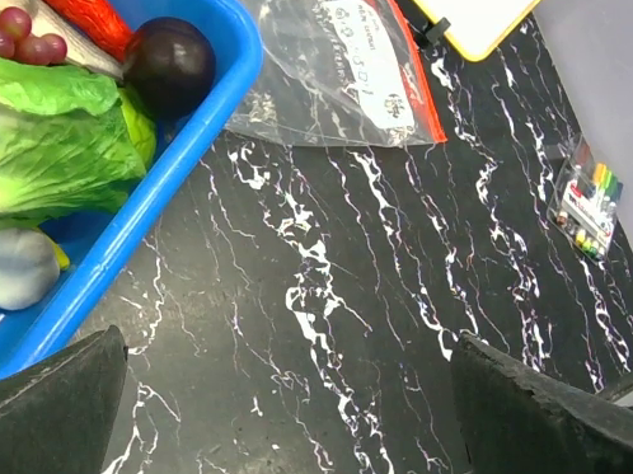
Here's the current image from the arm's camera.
the dark plum at pixel [169, 65] separation from fingertips:
26.3 centimeters
